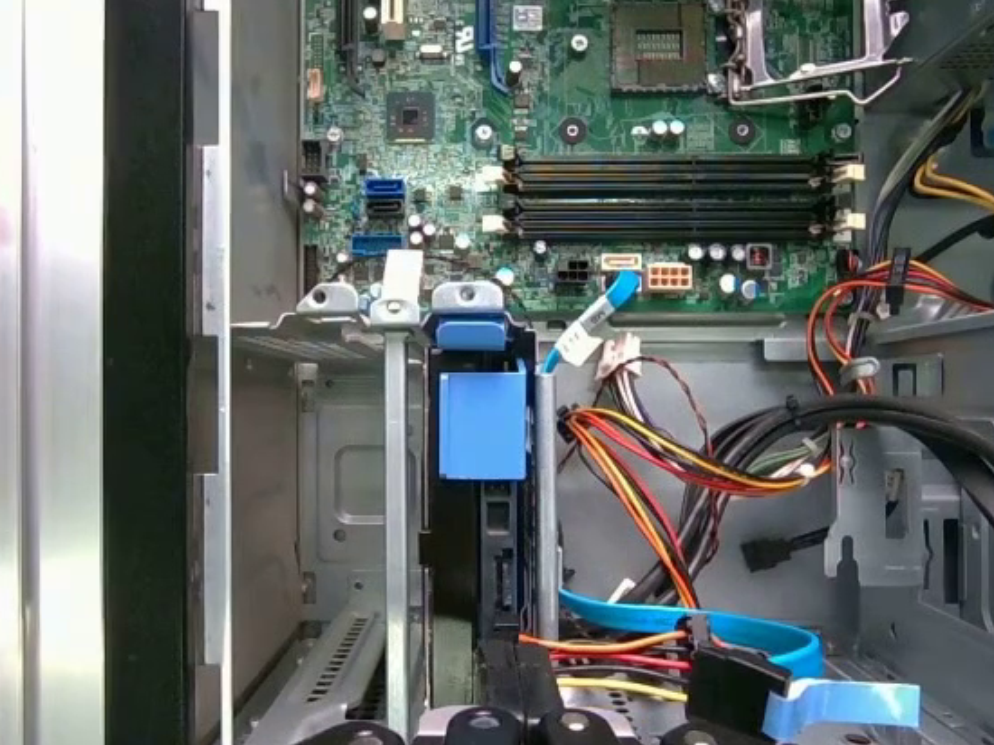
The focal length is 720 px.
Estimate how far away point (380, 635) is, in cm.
28.2
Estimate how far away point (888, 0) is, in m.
0.287
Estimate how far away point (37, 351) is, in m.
0.336
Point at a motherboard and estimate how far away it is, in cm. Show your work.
Pixel: (521, 116)
Opposite edges: (304, 134), (853, 134)
Apparent span = 853 − 304 = 549 px
True span ≈ 24.1 cm
Distance = focal length × true span / apparent span = 720 × 24.1 / 549 = 31.6 cm
